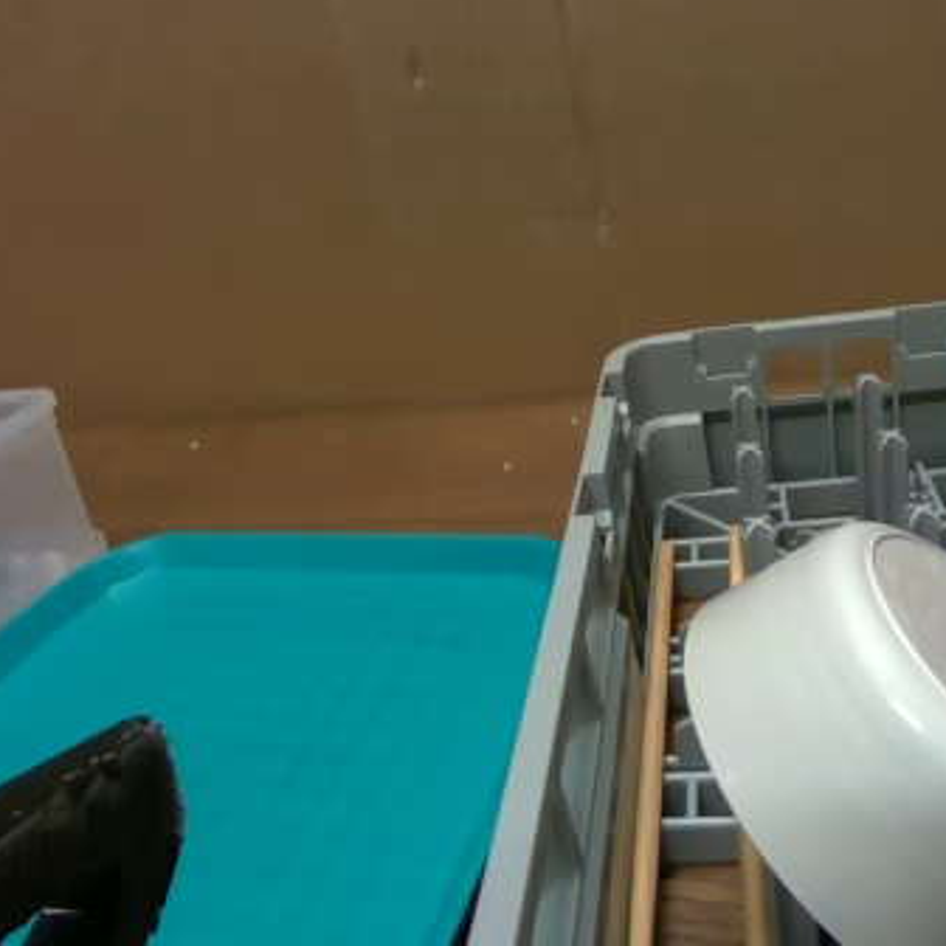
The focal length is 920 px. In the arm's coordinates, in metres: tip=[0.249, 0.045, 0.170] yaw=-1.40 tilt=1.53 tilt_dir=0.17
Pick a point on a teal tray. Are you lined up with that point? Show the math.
Teal tray: at (319, 651)
Where the gripper would land if lowered straight down: below the picture
Offset right in the picture ≈ -0.165 m
Offset up in the picture ≈ 0.263 m
Picture right, in the arm's axes = (cos(yaw), sin(yaw)) = (cos(-1.40), sin(-1.40)) = (0.170, -0.985)
Picture up, in the arm's axes = (-sin(yaw), cos(yaw)) = (0.985, 0.170)
Move = offset right * picture right + offset up * picture up = -0.165 * (0.170, -0.985) + 0.263 * (0.985, 0.170) = (0.231, 0.207) m
Goal = tip + move = (0.249, 0.045) + (0.231, 0.207) = (0.480, 0.252) m
Length of the move = sqrt(0.231^2 + 0.207^2) = 0.310 m
Lined up (within 0.02 m)? 0.310 >= 0.02, so no
